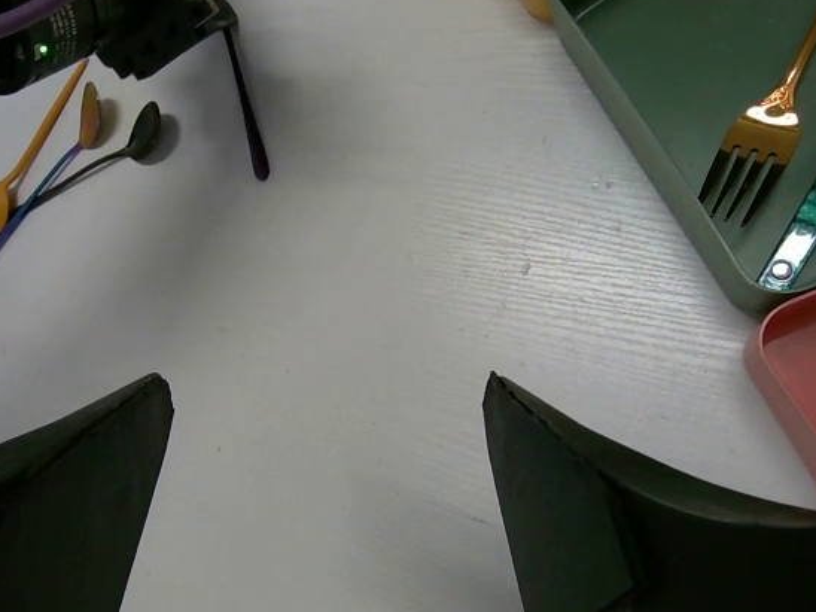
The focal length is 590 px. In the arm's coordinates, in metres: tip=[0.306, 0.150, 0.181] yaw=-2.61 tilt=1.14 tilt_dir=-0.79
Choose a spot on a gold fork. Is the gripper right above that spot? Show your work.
Gold fork: pixel (757, 136)
Going straight down, the gripper lands at: (497, 412)
Offset right in the picture: about 0.120 m
Offset up in the picture: about 0.116 m
Picture right, in the arm's axes = (cos(yaw), sin(yaw)) = (cos(-2.61), sin(-2.61)) = (-0.862, -0.507)
Picture up, in the arm's axes = (-sin(yaw), cos(yaw)) = (0.507, -0.862)
Move = offset right * picture right + offset up * picture up = 0.120 * (-0.862, -0.507) + 0.116 * (0.507, -0.862) = (-0.045, -0.161) m
Goal = tip + move = (0.306, 0.150) + (-0.045, -0.161) = (0.261, -0.011) m
Length of the move = sqrt((-0.045)^2 + (-0.161)^2) = 0.167 m
Lined up (within 0.02 m)? 0.167 >= 0.02, so no
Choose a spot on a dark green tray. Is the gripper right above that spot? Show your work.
Dark green tray: pixel (679, 46)
Going straight down, the gripper lands at: (497, 412)
Offset right in the picture: about 0.096 m
Offset up in the picture: about 0.171 m
Picture right, in the arm's axes = (cos(yaw), sin(yaw)) = (cos(-2.61), sin(-2.61)) = (-0.862, -0.507)
Picture up, in the arm's axes = (-sin(yaw), cos(yaw)) = (0.507, -0.862)
Move = offset right * picture right + offset up * picture up = 0.096 * (-0.862, -0.507) + 0.171 * (0.507, -0.862) = (0.004, -0.196) m
Goal = tip + move = (0.306, 0.150) + (0.004, -0.196) = (0.310, -0.046) m
Length of the move = sqrt(0.004^2 + (-0.196)^2) = 0.196 m
Lined up (within 0.02 m)? 0.196 >= 0.02, so no
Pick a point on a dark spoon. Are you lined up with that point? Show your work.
Dark spoon: pixel (145, 133)
Going straight down, the gripper lands at: (497, 412)
Offset right in the picture: about -0.242 m
Offset up in the picture: about 0.202 m
Picture right, in the arm's axes = (cos(yaw), sin(yaw)) = (cos(-2.61), sin(-2.61)) = (-0.862, -0.507)
Picture up, in the arm's axes = (-sin(yaw), cos(yaw)) = (0.507, -0.862)
Move = offset right * picture right + offset up * picture up = -0.242 * (-0.862, -0.507) + 0.202 * (0.507, -0.862) = (0.311, -0.051) m
Goal = tip + move = (0.306, 0.150) + (0.311, -0.051) = (0.617, 0.099) m
Length of the move = sqrt(0.311^2 + (-0.051)^2) = 0.315 m
Lined up (within 0.02 m)? 0.315 >= 0.02, so no
